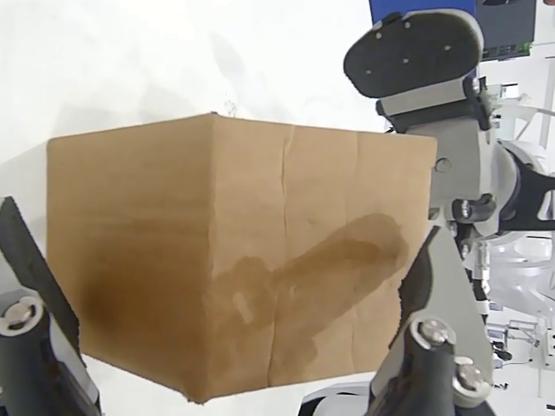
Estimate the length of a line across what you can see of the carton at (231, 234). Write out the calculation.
Actual span ≈ 7.7 cm
Edges: (214, 398), (244, 119)
Span in the image = sqrt((244 - 214)^2 + (398 - 119)^2) = 281 px
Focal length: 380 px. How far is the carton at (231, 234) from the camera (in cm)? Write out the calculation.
Depth = focal length * actual span / span in the image = 380 * 7.7 / 281 = 10.4 cm
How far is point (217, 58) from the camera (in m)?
0.239
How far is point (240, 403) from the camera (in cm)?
27.6
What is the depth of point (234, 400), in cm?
26.8
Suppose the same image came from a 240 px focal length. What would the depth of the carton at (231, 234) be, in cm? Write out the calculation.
Depth = focal length * actual span / span in the image = 240 * 7.7 / 281 = 6.6 cm
